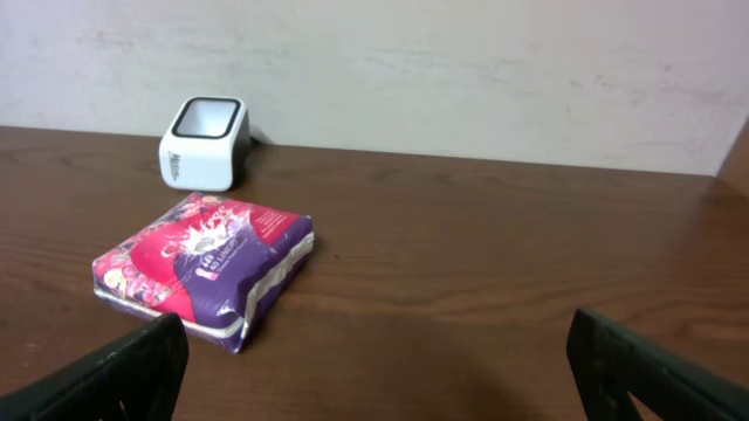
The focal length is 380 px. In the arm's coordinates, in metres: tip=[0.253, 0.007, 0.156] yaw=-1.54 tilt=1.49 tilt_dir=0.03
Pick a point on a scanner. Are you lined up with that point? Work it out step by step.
Scanner: pixel (206, 143)
Where the gripper would land if it went straight down: below the image
Error right in the image ≈ -0.193 m
Error up in the image ≈ 0.360 m
Image right, in the arm's axes = (cos(yaw), sin(yaw)) = (cos(-1.54), sin(-1.54)) = (0.031, -1.000)
Image up, in the arm's axes = (-sin(yaw), cos(yaw)) = (1.000, 0.031)
Move = error right × image right + error up × image up = -0.193 × (0.031, -1.000) + 0.360 × (1.000, 0.031) = (0.354, 0.204) m
Goal = tip + move = (0.253, 0.007) + (0.354, 0.204) = (0.607, 0.211) m
Length of the move = √(0.354² + 0.204²) = 0.409 m
Lined up (within 0.02 m)? 0.409 ≥ 0.02, so no
